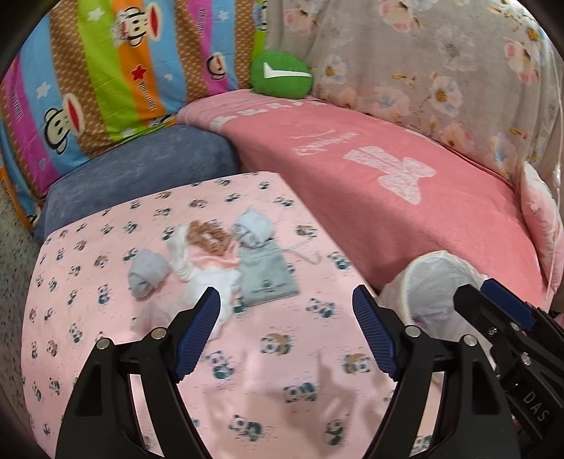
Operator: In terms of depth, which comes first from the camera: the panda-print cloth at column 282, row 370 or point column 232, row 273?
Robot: the panda-print cloth at column 282, row 370
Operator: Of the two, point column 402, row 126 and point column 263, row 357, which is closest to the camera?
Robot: point column 263, row 357
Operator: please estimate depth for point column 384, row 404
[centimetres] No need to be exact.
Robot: 17cm
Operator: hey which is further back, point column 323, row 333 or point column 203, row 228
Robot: point column 203, row 228
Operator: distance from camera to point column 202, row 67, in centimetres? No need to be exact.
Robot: 72cm
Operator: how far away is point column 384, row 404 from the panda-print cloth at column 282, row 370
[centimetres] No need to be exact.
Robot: 13cm
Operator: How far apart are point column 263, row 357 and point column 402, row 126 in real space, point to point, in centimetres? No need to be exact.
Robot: 106cm
